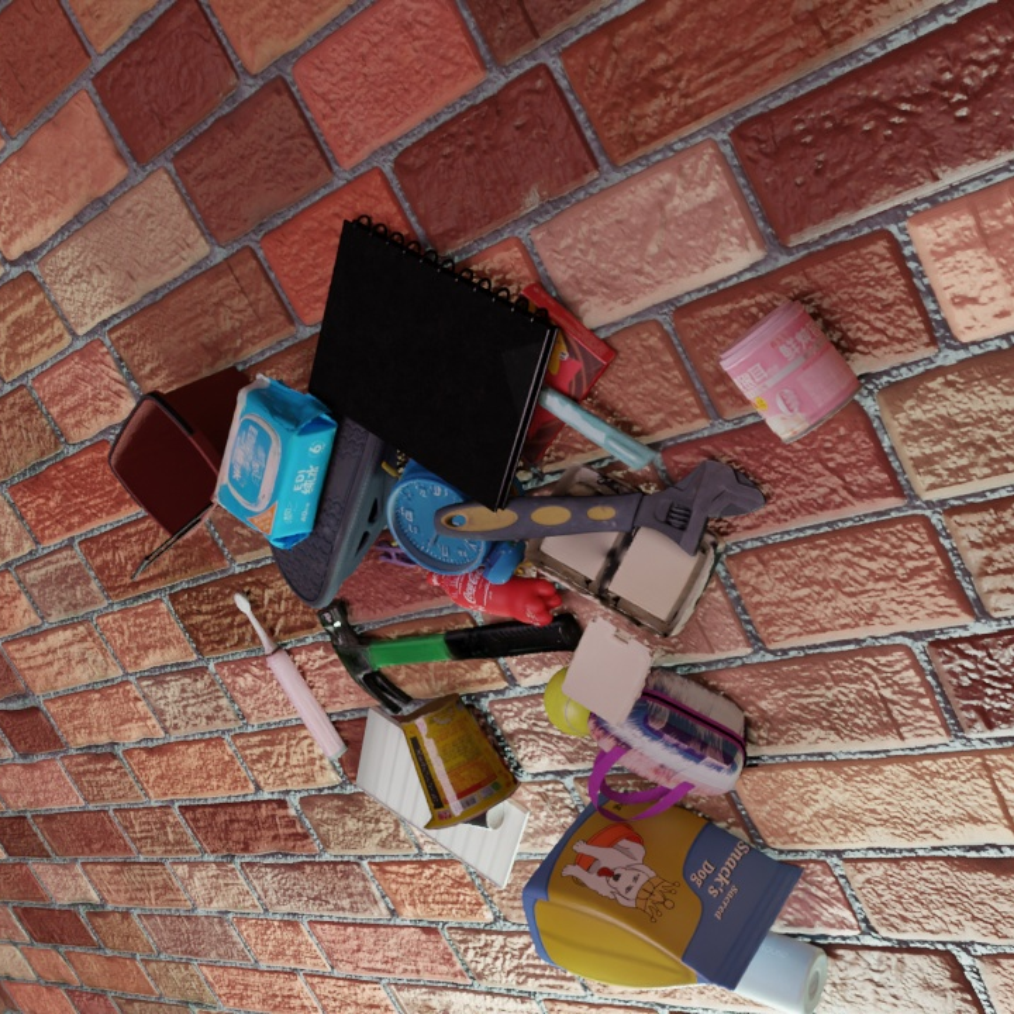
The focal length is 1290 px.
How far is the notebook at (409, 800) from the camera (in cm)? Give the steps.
Edge pixels: (360, 746), (518, 851)
True size: about 20.9 cm
Size in the image = sqrt((518 - 360)^2 + (851 - 746)^2) = 190 px
Depth = focal length * true size / size in the image = 1290 * 20.9 / 190 = 141.9 cm
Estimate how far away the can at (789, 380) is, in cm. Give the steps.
Edge pixels: (755, 325), (830, 418)
True size: about 8.1 cm
Size in the image = sqrt((830 - 755)^2 + (418 - 325)^2) = 119 px
Depth = focal length * true size / size in the image = 1290 * 8.1 / 119 = 87.8 cm
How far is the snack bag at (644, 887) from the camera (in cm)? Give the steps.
Edge pixels: (522, 892), (791, 892)
True size: about 24.2 cm
Size in the image = 791 - 522 = 269 px
Depth = focal length * true size / size in the image = 1290 * 24.2 / 269 = 116.1 cm
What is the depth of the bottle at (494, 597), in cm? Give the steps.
Edge pixels: (428, 580), (560, 594)
True size: about 12.1 cm
Size in the image = sqrt((560 - 428)^2 + (594 - 580)^2) = 133 px
Depth = focal length * true size / size in the image = 1290 * 12.1 / 133 = 117.4 cm
